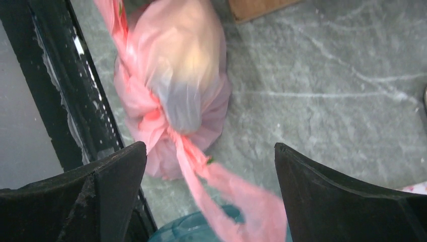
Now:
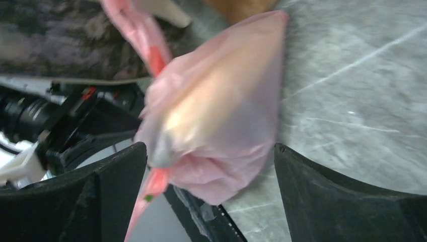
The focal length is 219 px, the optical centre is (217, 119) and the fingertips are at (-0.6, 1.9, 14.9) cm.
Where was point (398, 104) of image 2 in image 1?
[305, 133]
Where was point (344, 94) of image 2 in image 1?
[281, 111]
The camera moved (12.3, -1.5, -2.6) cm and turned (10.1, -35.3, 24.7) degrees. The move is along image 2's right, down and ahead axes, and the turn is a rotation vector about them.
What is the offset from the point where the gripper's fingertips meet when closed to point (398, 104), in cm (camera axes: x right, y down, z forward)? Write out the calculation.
Match in image 1: (305, 133)
Lens distortion: small
With the camera's turn undone = (305, 133) rotated by (-10.1, 35.3, -24.7) degrees = (562, 86)
Shift in x = 562 − 398 = 164 px
Pixels from centre = 562 − 217 = 345 px
Depth = (focal length × move right − pixels from centre × move ahead) / shift = (219 × 12.3 − 345 × (-2.6)) / 164 = (2693.7 − (-897)) / 164 = 3590.7 / 164 = 21.9 cm
Right of the camera ≈ 18.3 cm
Down from the camera ≈ -1.6 cm
Offset = (right, down, depth) − fingertips = (18.3, -1.6, 21.9) − (-0.6, 1.9, 14.9) = (18.9, -3.5, 7.0) cm
Between the fingers? no
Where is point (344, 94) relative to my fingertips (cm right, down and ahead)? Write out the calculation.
Match in image 1: (281, 111)
Lens distortion: small
With the camera's turn undone = (281, 111) rotated by (-10.1, 35.3, -24.7) degrees = (479, 76)
Shift in x = 479 − 344 = 135 px
Pixels from centre = 479 − 217 = 262 px
Depth = (focal length × move right − pixels from centre × move ahead) / shift = (219 × 12.3 − 262 × (-2.6)) / 135 = (2693.7 − (-681.2)) / 135 = 3374.9 / 135 = 25.0 cm
Right of the camera ≈ 14.7 cm
Down from the camera ≈ -3.0 cm
Offset = (right, down, depth) − fingertips = (14.7, -3.0, 25.0) − (-0.6, 1.9, 14.9) = (15.3, -4.9, 10.1) cm
Between the fingers? no
